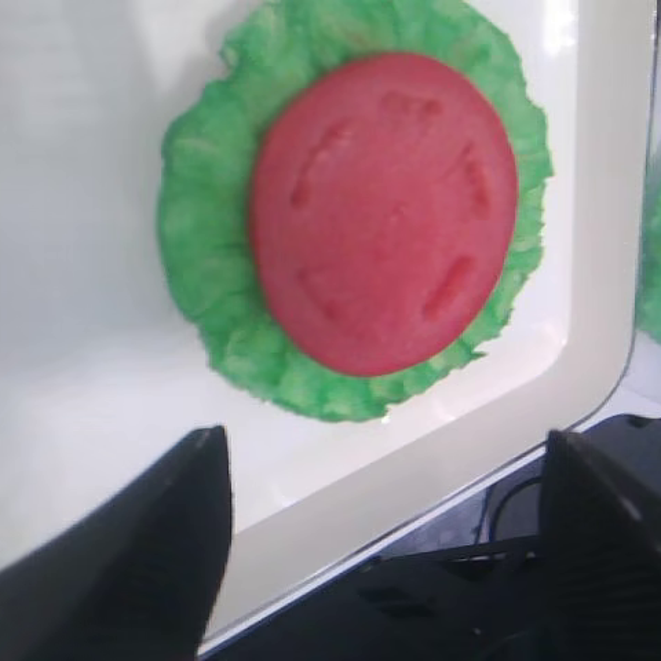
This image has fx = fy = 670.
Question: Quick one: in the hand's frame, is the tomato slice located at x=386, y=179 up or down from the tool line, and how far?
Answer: up: 0.038 meters

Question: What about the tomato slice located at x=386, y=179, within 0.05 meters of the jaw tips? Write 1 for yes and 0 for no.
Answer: 0

